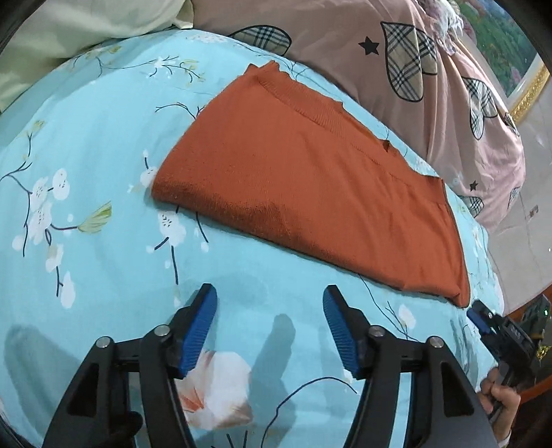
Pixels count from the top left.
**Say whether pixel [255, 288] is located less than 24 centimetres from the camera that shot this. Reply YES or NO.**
YES

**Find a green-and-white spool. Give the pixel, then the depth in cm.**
There isn't a green-and-white spool in this view.

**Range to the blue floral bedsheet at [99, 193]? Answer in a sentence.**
Its depth is about 10.8 centimetres.

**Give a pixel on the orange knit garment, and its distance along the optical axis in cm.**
[309, 186], 19.6 centimetres

